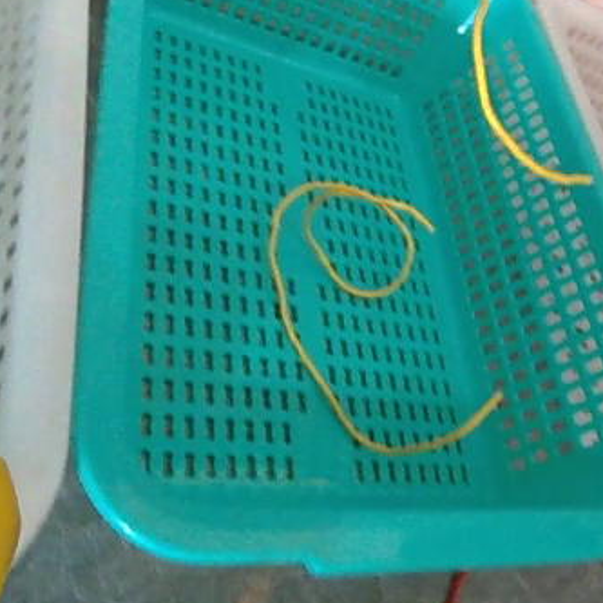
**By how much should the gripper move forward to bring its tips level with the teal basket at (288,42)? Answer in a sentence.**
It's 39 centimetres.

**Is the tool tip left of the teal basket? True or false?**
False.

